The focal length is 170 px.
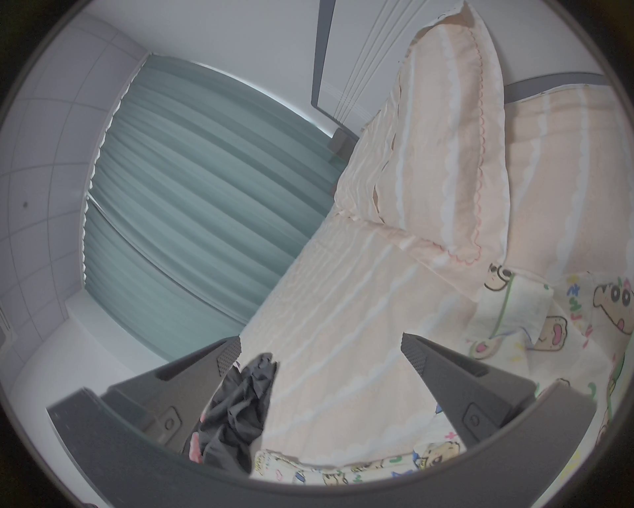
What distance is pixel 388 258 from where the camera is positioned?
0.909ft

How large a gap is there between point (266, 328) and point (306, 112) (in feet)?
4.266

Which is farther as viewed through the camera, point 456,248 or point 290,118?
point 290,118

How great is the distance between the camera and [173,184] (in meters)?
1.073

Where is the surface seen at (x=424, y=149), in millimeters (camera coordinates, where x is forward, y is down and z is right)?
(169, -129, 134)

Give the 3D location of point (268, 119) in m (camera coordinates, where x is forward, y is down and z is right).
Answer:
(1.051, -1.006, -0.363)

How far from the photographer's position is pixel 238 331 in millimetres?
1574

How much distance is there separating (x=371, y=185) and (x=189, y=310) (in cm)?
194.3

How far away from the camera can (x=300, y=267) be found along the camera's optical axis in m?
0.822

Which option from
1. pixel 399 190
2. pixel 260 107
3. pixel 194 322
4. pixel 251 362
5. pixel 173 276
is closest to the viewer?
pixel 399 190

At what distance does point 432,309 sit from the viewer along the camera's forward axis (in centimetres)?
15.9

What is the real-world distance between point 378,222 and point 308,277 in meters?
0.352

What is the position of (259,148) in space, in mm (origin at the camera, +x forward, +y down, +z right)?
(1108, -782, -427)

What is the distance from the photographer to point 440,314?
0.147 meters

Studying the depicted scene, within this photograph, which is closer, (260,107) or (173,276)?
(260,107)

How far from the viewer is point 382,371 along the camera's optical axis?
0.539 ft

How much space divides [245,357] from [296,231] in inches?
36.45

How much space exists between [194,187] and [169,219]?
0.381 meters

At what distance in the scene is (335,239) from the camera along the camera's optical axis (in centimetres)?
58.0

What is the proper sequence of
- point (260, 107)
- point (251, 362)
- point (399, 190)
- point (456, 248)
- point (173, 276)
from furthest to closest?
point (173, 276)
point (260, 107)
point (251, 362)
point (399, 190)
point (456, 248)

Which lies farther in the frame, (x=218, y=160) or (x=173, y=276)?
(x=173, y=276)

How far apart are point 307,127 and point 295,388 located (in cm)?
144.0

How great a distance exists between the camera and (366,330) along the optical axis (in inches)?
8.98
